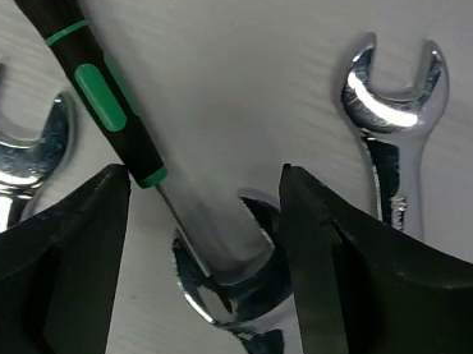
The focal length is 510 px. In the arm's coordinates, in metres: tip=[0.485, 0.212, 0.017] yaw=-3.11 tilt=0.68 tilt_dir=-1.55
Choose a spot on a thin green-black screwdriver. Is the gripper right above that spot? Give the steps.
Thin green-black screwdriver: pixel (55, 18)
Where the gripper would land: (203, 166)
Error right in the picture ≈ -0.041 m
Error up in the picture ≈ 0.045 m
Picture right, in the arm's axes = (cos(yaw), sin(yaw)) = (cos(-3.11), sin(-3.11)) = (-1.000, -0.032)
Picture up, in the arm's axes = (-sin(yaw), cos(yaw)) = (0.032, -1.000)
Move = error right · picture right + error up · picture up = -0.041 · (-1.000, -0.032) + 0.045 · (0.032, -1.000) = (0.042, -0.044) m
New position = tip + move = (0.485, 0.212) + (0.042, -0.044) = (0.527, 0.168) m
Distance to move = √(0.042² + (-0.044)²) = 0.061 m
Lined up (within 0.02 m)? 0.061 ≥ 0.02, so no
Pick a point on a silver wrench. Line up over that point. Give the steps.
Silver wrench: pixel (248, 307)
Where the gripper would land: (203, 166)
Error right in the picture ≈ 0.014 m
Error up in the picture ≈ -0.046 m
Picture right, in the arm's axes = (cos(yaw), sin(yaw)) = (cos(-3.11), sin(-3.11)) = (-1.000, -0.032)
Picture up, in the arm's axes = (-sin(yaw), cos(yaw)) = (0.032, -1.000)
Move = error right · picture right + error up · picture up = 0.014 · (-1.000, -0.032) + (-0.046) · (0.032, -1.000) = (-0.015, 0.046) m
New position = tip + move = (0.485, 0.212) + (-0.015, 0.046) = (0.470, 0.258) m
Distance to move = √((-0.015)² + 0.046²) = 0.048 m
Lined up already (within 0.02 m)? 0.048 ≥ 0.02, so no
